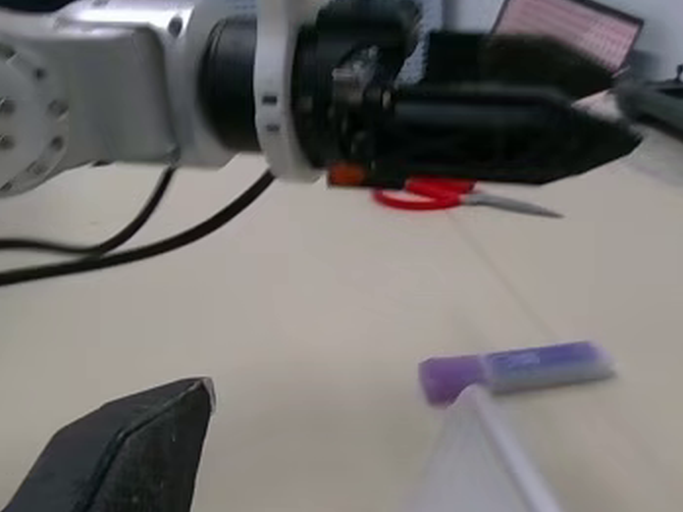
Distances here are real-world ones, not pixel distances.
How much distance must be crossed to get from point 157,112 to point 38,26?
4.8 centimetres

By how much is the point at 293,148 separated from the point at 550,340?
27.7cm

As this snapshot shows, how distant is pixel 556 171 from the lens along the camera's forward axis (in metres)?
0.263

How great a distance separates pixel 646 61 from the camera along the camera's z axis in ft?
3.285

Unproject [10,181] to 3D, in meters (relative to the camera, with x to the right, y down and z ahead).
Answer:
(-0.118, -0.026, 0.288)

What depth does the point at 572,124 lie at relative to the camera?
0.255 meters

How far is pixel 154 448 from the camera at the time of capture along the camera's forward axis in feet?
0.271

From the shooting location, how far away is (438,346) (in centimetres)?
49.1

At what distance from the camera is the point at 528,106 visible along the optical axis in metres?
0.255

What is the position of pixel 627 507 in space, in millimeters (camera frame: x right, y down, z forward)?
(141, 124, 363)

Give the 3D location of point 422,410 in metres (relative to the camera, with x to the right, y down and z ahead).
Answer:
(0.047, 0.089, 0.434)

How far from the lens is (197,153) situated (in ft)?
0.968

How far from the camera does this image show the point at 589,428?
1.365 ft

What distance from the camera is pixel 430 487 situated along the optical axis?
0.328m

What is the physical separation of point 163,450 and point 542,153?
7.92 inches

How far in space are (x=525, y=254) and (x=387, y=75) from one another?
1.168 ft
